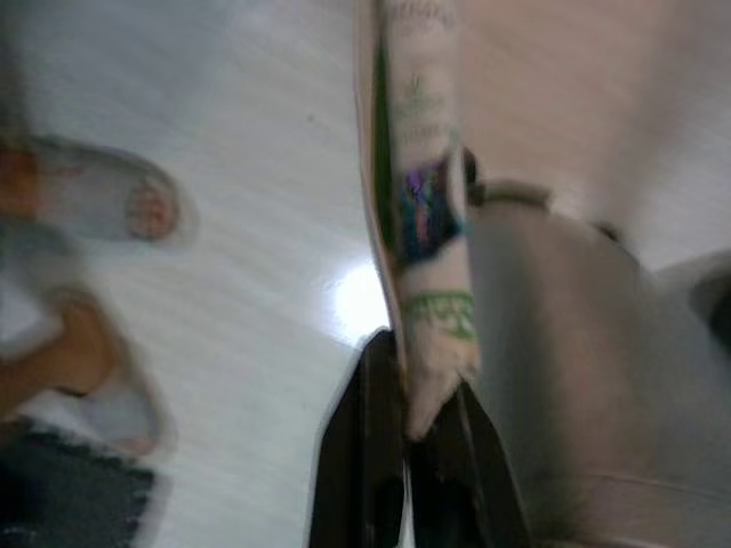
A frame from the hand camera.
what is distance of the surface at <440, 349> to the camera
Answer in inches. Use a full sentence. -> The camera sees the surface at <440, 349> at a depth of 3.2 in.
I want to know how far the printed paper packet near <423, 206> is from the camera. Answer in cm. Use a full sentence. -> The z-distance from the camera to the printed paper packet near <423, 206> is 9.1 cm.
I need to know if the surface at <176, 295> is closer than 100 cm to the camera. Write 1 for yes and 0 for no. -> 1
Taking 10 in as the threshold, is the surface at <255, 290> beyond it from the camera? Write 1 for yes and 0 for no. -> 1
